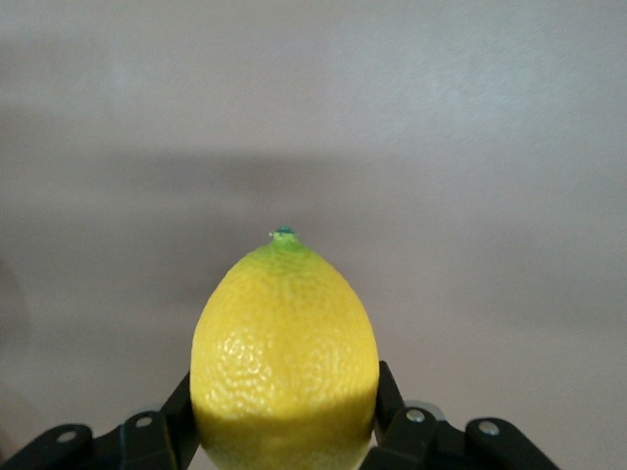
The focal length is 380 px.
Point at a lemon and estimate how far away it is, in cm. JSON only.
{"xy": [284, 369], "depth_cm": 10.4}
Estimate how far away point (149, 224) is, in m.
0.33
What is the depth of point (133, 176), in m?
0.32
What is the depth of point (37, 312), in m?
0.37
